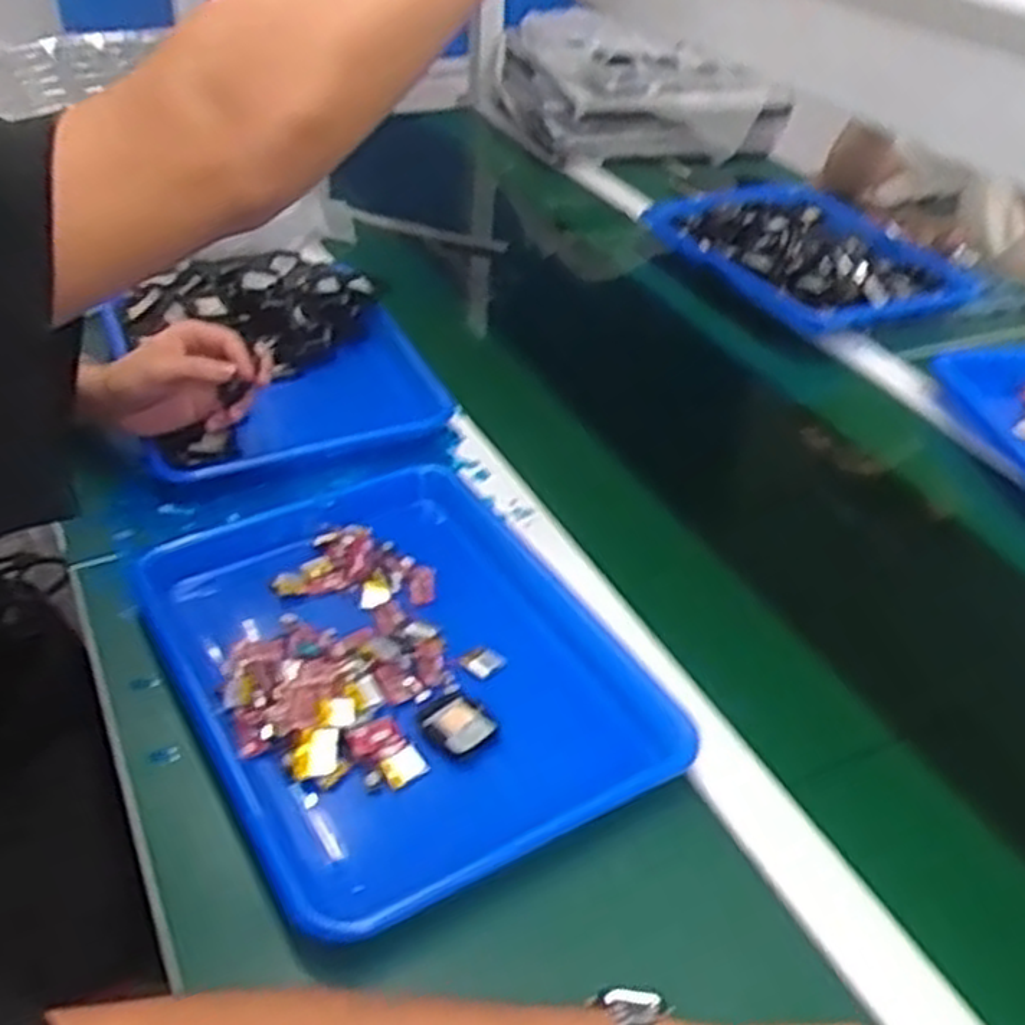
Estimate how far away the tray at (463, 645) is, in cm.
64.4
